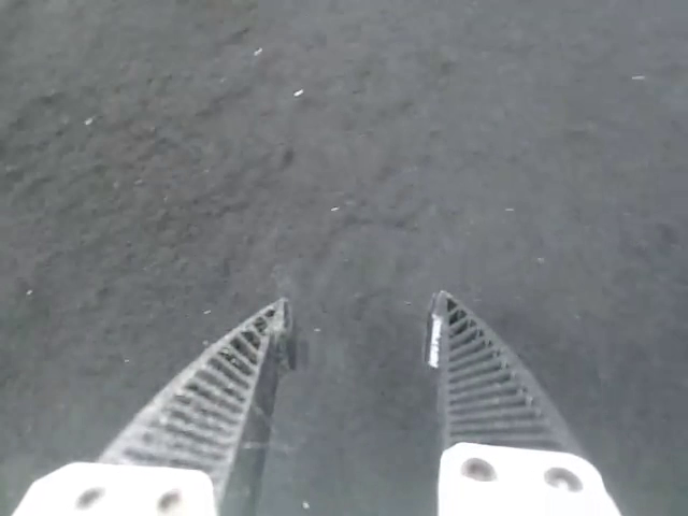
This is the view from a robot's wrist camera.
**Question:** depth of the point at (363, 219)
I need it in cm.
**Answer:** 16.5 cm

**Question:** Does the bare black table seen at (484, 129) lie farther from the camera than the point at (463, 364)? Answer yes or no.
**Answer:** yes

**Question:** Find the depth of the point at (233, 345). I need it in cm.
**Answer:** 11.2 cm

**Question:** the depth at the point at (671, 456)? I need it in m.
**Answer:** 0.146 m

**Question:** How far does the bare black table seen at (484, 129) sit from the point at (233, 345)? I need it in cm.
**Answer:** 11.5 cm

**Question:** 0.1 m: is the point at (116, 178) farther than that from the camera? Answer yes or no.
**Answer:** yes

